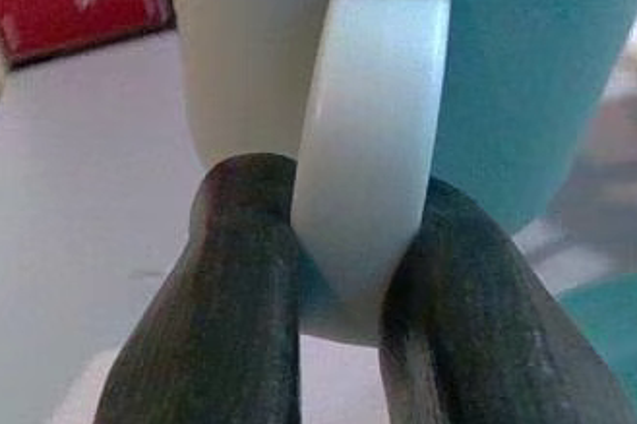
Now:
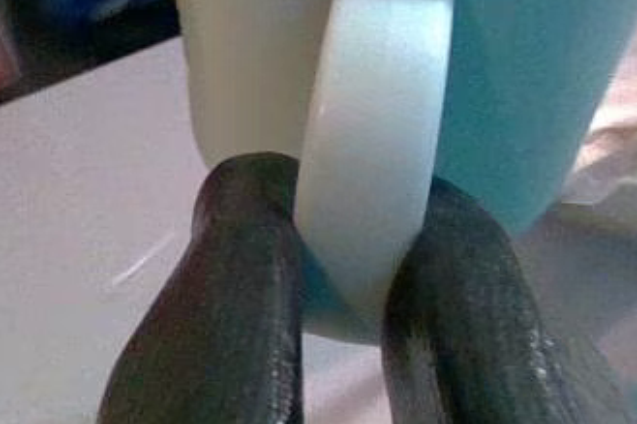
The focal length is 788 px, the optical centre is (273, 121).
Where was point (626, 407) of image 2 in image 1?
on the gripper
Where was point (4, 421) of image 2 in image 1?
hidden
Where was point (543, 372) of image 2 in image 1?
on the gripper
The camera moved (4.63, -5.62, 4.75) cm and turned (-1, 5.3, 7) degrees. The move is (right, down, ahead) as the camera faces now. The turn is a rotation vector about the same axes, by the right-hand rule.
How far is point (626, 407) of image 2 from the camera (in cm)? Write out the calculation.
Match in image 1: it moves with the camera, so can't triangulate
Depth by eye: about 6.2 cm
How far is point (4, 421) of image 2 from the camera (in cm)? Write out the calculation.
Match in image 1: hidden, so can't triangulate
Depth by eye: about 31.7 cm
